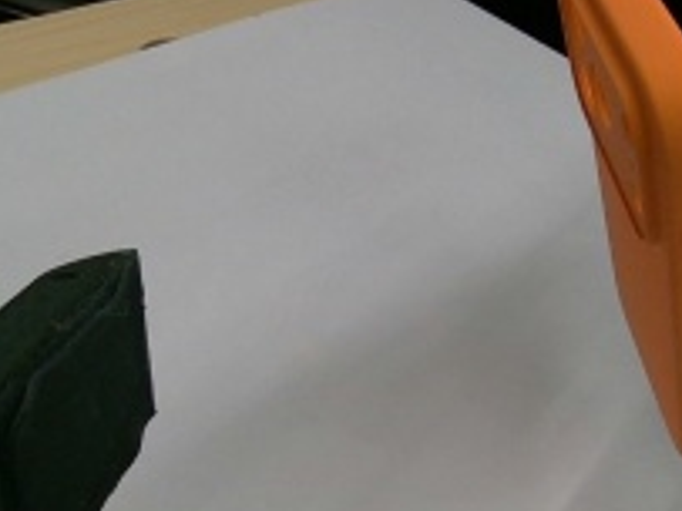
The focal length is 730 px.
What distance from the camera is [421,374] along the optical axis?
1.040 ft

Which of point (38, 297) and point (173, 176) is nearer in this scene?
point (38, 297)

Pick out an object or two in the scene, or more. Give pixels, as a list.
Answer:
- orange phone case [650, 176]

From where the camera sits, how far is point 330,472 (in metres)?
0.273

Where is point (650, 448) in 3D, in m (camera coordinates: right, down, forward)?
(0.137, 0.086, 0.311)

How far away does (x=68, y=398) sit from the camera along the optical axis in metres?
0.083

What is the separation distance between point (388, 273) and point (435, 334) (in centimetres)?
4.1

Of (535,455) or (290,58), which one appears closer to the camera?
(535,455)

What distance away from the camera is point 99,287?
0.095 metres

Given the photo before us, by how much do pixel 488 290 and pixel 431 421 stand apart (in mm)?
92

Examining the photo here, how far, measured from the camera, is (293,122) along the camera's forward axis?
43.9cm

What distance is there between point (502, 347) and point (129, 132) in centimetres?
22.7

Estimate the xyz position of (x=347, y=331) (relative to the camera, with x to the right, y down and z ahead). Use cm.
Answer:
(0.4, 3.4, 32.7)

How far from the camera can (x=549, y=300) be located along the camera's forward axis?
1.213ft

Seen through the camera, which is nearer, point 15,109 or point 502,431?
point 502,431

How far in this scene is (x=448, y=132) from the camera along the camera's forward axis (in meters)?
0.466

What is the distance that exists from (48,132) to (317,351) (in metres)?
0.190

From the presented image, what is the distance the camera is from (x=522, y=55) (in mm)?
572
